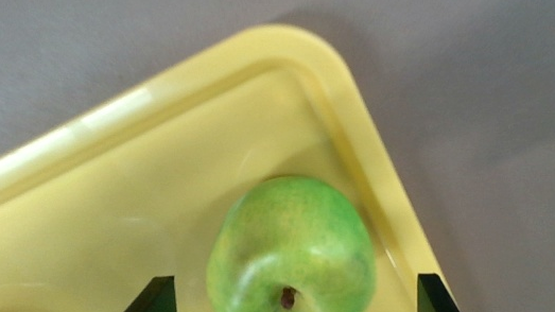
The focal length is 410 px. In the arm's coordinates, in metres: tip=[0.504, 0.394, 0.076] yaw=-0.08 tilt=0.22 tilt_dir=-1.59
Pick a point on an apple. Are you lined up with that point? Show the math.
Apple: pixel (292, 264)
Spot straight below the gripper: (297, 265)
Error right in the picture: about -0.003 m
Error up in the picture: about 0.000 m
Picture right, in the arm's axes = (cos(yaw), sin(yaw)) = (cos(-0.08), sin(-0.08)) = (0.997, -0.080)
Picture up, in the arm's axes = (-sin(yaw), cos(yaw)) = (0.080, 0.997)
Move = error right * picture right + error up * picture up = -0.003 * (0.997, -0.080) + 0.000 * (0.080, 0.997) = (-0.003, 0.000) m
New position = tip + move = (0.504, 0.394) + (-0.003, 0.000) = (0.501, 0.394) m
Distance to move = sqrt((-0.003)^2 + 0.000^2) = 0.003 m
Lined up (within 0.02 m)? 0.003 < 0.02, so yes
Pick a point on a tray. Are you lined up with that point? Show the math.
Tray: pixel (109, 217)
Spot straight below the gripper: (297, 265)
Error right in the picture: about -0.109 m
Error up in the picture: about -0.011 m (measured in the arm's xy plane; from this camera angle, the point appears above the landing spot)
Picture right, in the arm's axes = (cos(yaw), sin(yaw)) = (cos(-0.08), sin(-0.08)) = (0.997, -0.080)
Picture up, in the arm's axes = (-sin(yaw), cos(yaw)) = (0.080, 0.997)
Move = error right * picture right + error up * picture up = -0.109 * (0.997, -0.080) + (-0.011) * (0.080, 0.997) = (-0.110, -0.002) m
New position = tip + move = (0.504, 0.394) + (-0.110, -0.002) = (0.394, 0.392) m
Distance to move = sqrt((-0.110)^2 + (-0.002)^2) = 0.110 m
Lined up (within 0.02 m)? 0.110 >= 0.02, so no
